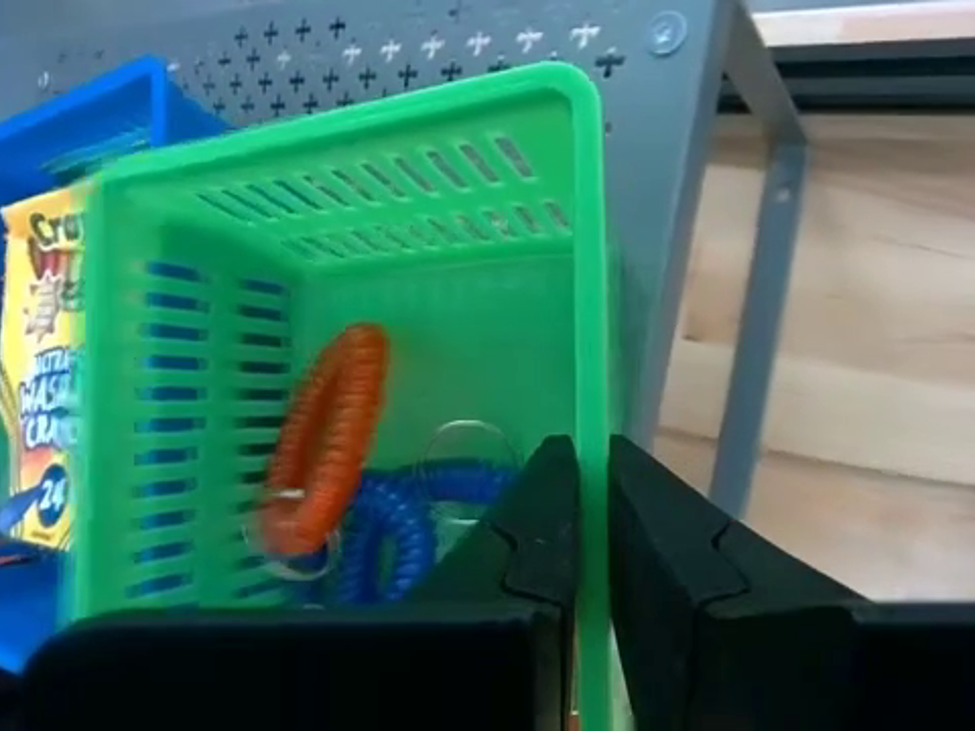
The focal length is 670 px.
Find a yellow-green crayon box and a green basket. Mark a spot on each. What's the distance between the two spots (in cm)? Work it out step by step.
Yellow-green crayon box: at (41, 338), depth ≈ 18.3 cm
Green basket: at (399, 212), depth ≈ 14.9 cm
Gap in the image plane ≈ 11.0 cm
Depth gap = 18.3 - 14.9 = 3.4 cm
Straight-line distance = √(gap in the image plane² + depth gap²) = √(11.0² + 3.4²) = 11.5 cm
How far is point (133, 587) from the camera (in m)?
0.142
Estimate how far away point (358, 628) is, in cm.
3.4
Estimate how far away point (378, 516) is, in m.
0.164
